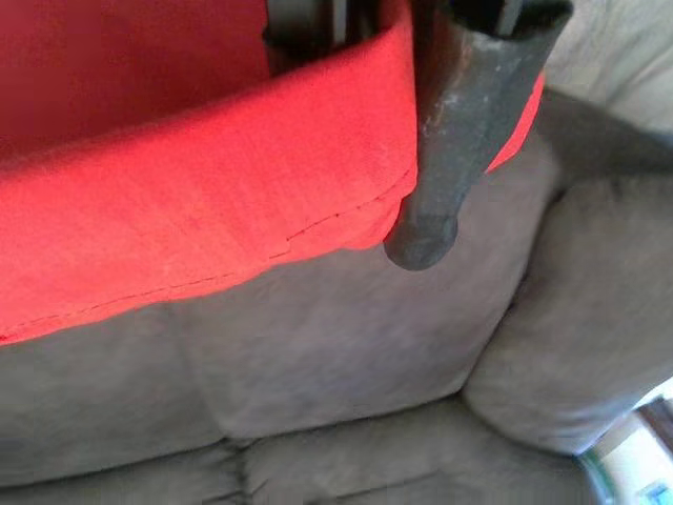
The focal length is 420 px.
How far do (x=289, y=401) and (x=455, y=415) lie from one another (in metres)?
0.359

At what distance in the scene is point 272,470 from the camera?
0.788m

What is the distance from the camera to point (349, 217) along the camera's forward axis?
0.063 metres

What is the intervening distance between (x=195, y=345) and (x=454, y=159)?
0.536 m

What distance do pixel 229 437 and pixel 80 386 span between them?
35.1cm

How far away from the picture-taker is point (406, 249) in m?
0.094

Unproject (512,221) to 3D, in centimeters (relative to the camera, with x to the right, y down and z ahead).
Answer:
(21.5, -4.5, 51.6)

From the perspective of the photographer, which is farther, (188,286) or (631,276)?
(631,276)

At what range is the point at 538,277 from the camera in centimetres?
55.1

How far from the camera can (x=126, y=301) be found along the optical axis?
0.227ft

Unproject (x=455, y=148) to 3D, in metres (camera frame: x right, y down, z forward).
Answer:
(0.018, -0.017, 0.064)

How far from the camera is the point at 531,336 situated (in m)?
0.604

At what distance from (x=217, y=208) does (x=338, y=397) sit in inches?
27.11

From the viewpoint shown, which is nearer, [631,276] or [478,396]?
[631,276]

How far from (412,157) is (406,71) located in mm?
12

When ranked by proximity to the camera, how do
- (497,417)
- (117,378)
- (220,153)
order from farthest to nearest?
(497,417) → (117,378) → (220,153)

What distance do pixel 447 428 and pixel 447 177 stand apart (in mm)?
848

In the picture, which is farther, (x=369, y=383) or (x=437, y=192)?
(x=369, y=383)

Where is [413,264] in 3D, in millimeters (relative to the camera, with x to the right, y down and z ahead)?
(18, 2, 102)

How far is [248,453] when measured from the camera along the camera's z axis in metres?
0.814

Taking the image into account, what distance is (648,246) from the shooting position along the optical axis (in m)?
0.445

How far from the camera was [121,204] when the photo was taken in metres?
0.055

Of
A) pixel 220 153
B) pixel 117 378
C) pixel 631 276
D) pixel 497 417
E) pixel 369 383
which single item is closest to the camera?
pixel 220 153
